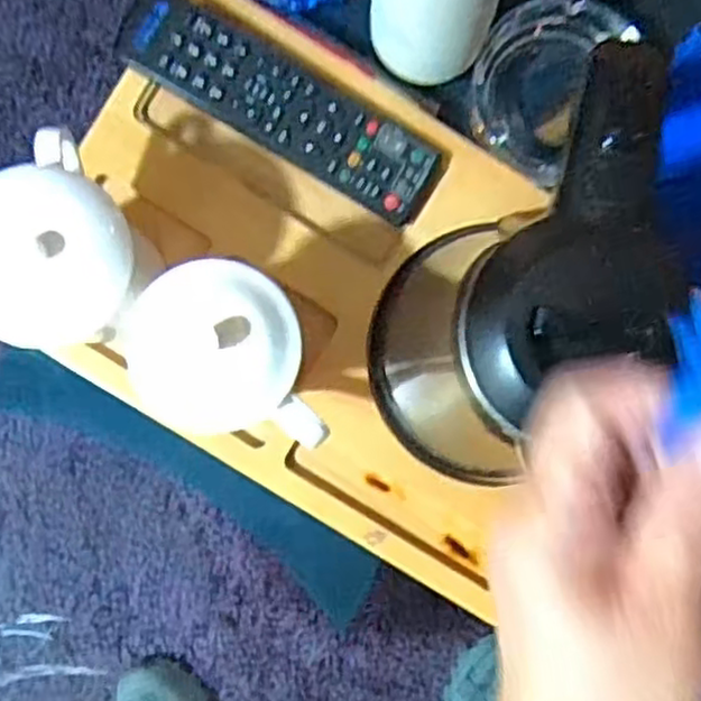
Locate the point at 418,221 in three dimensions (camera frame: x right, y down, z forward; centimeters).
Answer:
(4.1, -7.6, 48.4)

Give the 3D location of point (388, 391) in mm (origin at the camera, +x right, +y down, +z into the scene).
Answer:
(23, 25, 483)

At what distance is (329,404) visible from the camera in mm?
485

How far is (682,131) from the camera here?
1.647 ft

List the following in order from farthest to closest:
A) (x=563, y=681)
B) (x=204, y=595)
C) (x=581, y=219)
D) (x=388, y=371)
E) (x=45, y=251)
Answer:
1. (x=204, y=595)
2. (x=388, y=371)
3. (x=45, y=251)
4. (x=581, y=219)
5. (x=563, y=681)

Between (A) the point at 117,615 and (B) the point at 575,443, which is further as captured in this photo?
(A) the point at 117,615

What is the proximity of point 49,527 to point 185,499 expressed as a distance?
159mm

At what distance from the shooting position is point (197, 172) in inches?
19.49

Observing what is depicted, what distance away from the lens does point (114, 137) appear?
0.488 m

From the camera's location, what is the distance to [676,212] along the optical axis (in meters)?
0.504

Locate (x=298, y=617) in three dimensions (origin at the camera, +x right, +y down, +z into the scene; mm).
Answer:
(-60, 308, 921)

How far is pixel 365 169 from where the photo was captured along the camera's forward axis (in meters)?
0.473

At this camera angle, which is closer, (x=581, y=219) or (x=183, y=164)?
(x=581, y=219)

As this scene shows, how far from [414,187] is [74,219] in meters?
0.192

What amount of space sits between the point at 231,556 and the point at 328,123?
1.949 ft

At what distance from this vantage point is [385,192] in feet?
1.551

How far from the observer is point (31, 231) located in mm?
376

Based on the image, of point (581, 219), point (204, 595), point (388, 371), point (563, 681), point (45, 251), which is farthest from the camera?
point (204, 595)

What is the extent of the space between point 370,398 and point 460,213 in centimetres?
12.1

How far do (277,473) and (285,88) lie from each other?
0.733 ft

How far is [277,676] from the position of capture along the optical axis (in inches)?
36.26

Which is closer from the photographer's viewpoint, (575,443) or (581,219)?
(575,443)

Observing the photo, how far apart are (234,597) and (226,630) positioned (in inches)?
1.59
